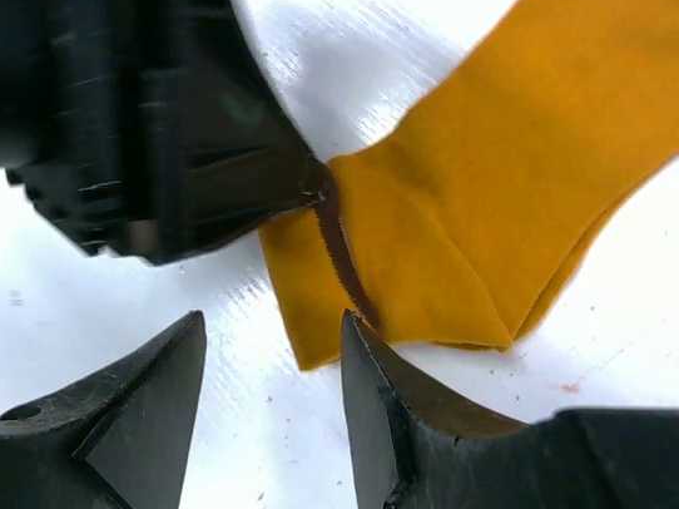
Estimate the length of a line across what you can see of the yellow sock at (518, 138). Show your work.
True size ≈ 8.1 cm
Opposite edges: (457, 69), (599, 229)
Size in the image = √((599 - 457)² + (229 - 69)²) = 214 px
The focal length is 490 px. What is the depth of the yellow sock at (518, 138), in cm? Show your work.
Depth = focal length × true size / size in the image = 490 × 8.1 / 214 = 18.5 cm
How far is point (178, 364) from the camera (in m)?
0.116
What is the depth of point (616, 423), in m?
0.034
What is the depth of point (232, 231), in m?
0.152
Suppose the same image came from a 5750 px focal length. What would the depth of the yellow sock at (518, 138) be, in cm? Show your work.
Depth = focal length × true size / size in the image = 5750 × 8.1 / 214 = 217.6 cm
